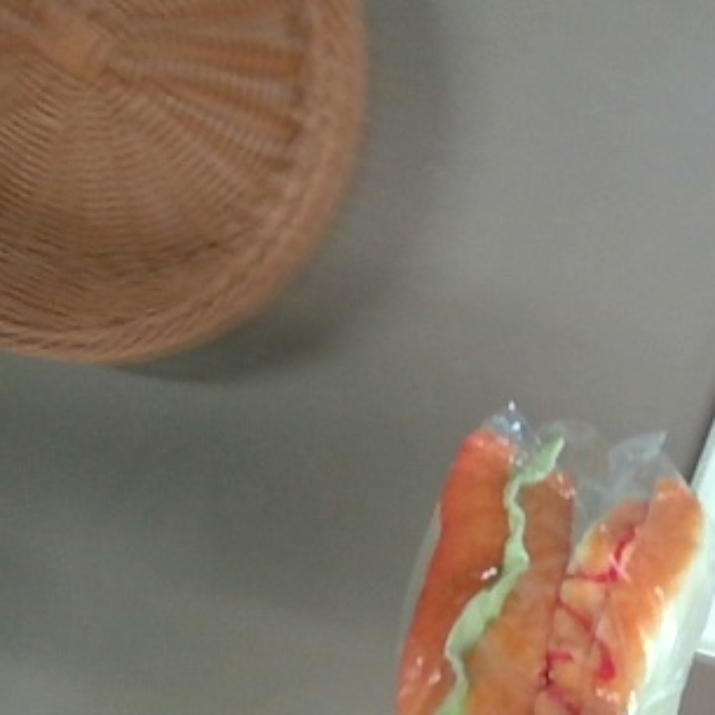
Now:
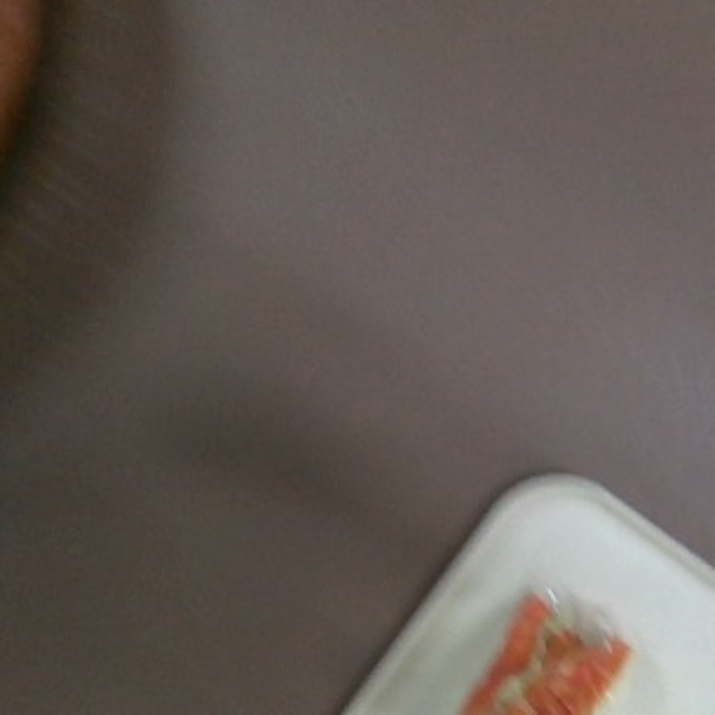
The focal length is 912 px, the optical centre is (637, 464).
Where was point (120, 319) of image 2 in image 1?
[462, 222]
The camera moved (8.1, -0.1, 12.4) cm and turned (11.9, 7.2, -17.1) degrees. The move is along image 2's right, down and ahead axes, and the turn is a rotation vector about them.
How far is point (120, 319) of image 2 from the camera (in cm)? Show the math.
Match in image 1: (462, 222)
Lens distortion: small
Corrected for the turn = (462, 222) rotated by (-11.9, -7.2, 17.1) degrees = (401, 354)
Shift in x = 401 - 120 = 281 px
Pixels from centre = 401 - 637 = -236 px
Depth = (focal length * move right - pixels from centre * move ahead) / shift = (912 * 8.1 - (-236) * 12.4) / 281 = (7387.2 - (-2926.4)) / 281 = 10313.6 / 281 = 36.7 cm
